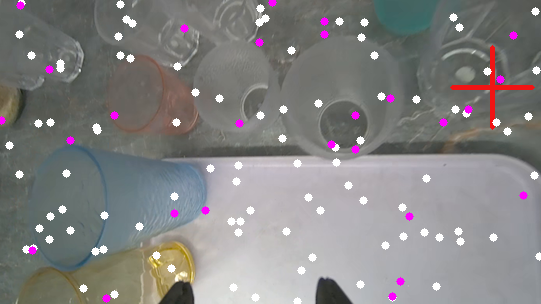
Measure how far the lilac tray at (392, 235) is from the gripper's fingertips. Approximately 18.9 centimeters
